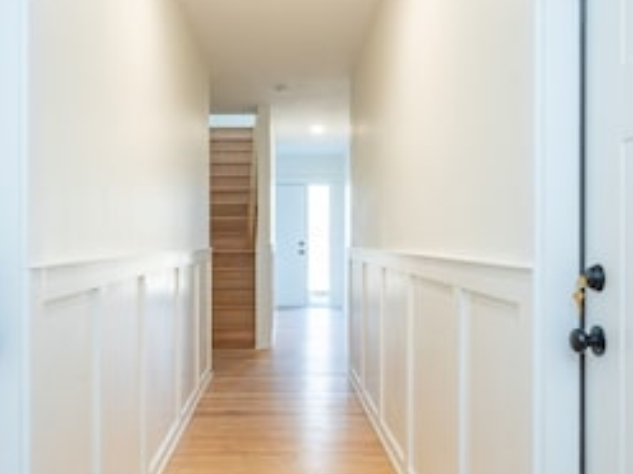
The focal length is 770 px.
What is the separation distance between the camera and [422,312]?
2849 mm

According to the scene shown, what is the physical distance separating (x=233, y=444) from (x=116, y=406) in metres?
1.40

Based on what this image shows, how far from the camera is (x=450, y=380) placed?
2.38 m

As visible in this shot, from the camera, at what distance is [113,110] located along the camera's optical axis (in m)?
2.43

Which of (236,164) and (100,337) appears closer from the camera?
(100,337)

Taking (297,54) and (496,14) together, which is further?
(297,54)

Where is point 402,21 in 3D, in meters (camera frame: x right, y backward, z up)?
(0.36, -3.34, 0.92)

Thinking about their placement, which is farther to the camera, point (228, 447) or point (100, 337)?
point (228, 447)

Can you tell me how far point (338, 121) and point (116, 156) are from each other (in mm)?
5646

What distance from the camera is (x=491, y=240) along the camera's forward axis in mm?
1940

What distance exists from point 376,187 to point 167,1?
4.87 feet

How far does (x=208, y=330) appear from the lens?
17.4 feet

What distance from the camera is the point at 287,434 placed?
3911 mm

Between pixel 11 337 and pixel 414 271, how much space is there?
1.76m

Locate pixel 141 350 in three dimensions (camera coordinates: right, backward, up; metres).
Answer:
(-0.65, -2.85, -0.42)

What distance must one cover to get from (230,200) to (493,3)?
5525 millimetres

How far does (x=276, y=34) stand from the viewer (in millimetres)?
4560

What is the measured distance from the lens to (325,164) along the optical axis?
1147cm

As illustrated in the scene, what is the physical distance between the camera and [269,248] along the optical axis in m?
7.23

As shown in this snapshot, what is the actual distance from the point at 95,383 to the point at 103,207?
0.52 metres

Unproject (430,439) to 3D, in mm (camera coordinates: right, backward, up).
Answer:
(386, -2693, -701)

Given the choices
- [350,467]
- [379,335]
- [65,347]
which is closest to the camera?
[65,347]

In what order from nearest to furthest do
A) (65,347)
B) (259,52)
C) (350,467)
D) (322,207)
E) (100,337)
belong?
(65,347)
(100,337)
(350,467)
(259,52)
(322,207)
